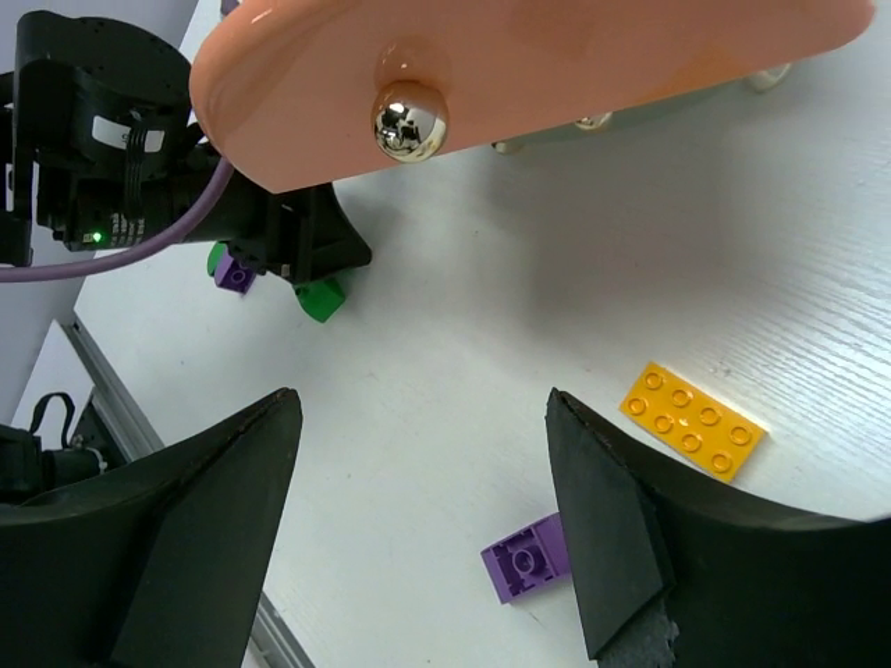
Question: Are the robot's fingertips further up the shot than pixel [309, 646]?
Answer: yes

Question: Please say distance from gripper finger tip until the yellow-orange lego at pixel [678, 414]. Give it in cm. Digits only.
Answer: 17.9

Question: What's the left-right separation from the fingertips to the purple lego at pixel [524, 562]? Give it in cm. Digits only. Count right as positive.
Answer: 5.1

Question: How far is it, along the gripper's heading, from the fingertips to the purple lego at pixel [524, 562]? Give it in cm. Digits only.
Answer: 1.7

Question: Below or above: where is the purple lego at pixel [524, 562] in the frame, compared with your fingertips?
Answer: below

